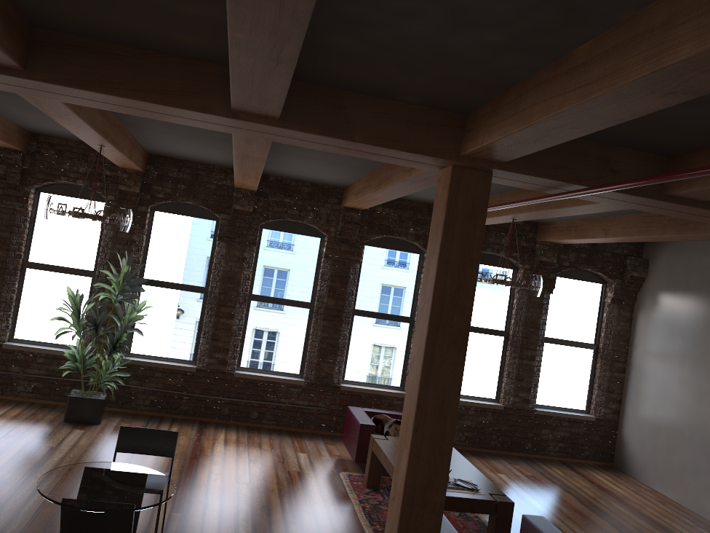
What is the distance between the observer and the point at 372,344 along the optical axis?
30.4 feet

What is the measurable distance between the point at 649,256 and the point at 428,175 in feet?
19.4

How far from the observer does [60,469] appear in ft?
12.2

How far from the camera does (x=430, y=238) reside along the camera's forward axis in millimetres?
4492

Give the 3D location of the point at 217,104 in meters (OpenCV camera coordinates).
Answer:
(-0.83, -0.98, 3.85)

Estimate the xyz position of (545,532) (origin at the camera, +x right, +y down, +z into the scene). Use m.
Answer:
(1.41, 1.96, 4.86)

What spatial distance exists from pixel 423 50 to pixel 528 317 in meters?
7.02

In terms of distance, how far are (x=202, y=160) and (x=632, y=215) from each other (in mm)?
5263

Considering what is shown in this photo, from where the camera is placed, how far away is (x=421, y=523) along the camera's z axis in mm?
4265

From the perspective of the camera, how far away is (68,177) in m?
8.28

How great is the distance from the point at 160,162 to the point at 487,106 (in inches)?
229

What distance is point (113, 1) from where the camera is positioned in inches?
121

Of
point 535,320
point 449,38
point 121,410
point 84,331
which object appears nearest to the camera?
point 449,38

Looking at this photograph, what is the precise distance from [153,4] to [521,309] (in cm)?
757

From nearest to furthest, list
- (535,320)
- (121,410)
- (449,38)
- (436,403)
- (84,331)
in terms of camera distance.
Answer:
(449,38)
(436,403)
(84,331)
(121,410)
(535,320)

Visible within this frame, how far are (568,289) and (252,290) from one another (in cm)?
475

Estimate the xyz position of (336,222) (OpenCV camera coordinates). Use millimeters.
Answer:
(-257, -612, 8913)

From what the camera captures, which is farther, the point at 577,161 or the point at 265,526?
the point at 265,526

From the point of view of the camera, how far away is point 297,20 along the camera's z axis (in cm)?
222

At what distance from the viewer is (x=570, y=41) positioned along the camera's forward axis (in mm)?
2703

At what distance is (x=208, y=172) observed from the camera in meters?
8.59

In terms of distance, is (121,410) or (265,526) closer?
(265,526)

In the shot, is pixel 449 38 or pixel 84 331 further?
pixel 84 331
